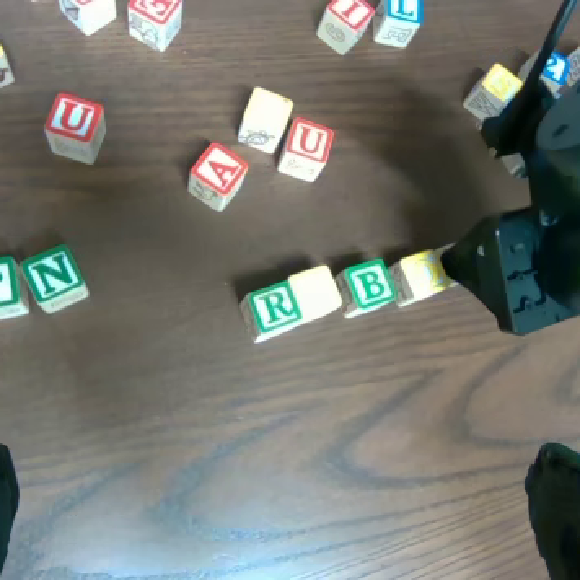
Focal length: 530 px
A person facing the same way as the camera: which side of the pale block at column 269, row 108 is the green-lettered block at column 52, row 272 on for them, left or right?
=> left
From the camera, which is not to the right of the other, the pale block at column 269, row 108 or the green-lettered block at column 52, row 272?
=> the green-lettered block
